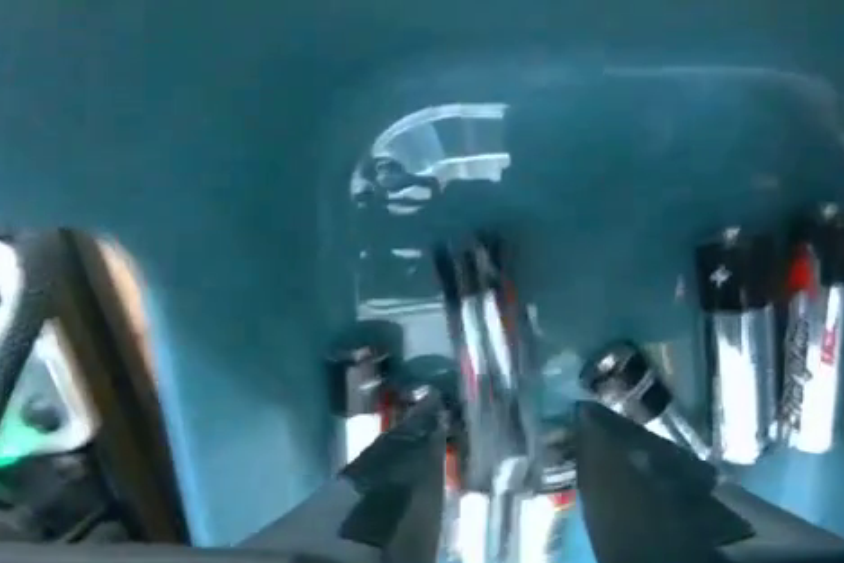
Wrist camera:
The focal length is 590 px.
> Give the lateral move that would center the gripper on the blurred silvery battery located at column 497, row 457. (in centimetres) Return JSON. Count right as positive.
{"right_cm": -0.3}
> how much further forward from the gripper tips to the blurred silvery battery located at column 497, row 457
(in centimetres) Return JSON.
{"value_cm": 1.7}
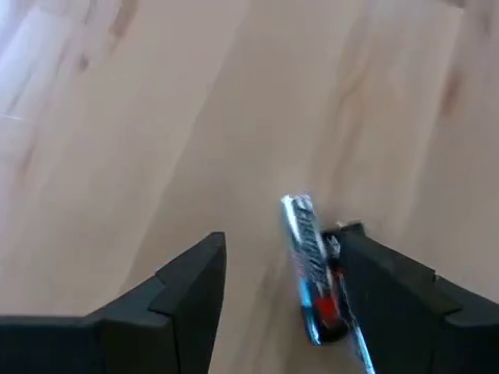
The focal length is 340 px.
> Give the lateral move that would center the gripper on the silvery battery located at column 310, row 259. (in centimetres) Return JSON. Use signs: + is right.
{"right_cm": 0.8}
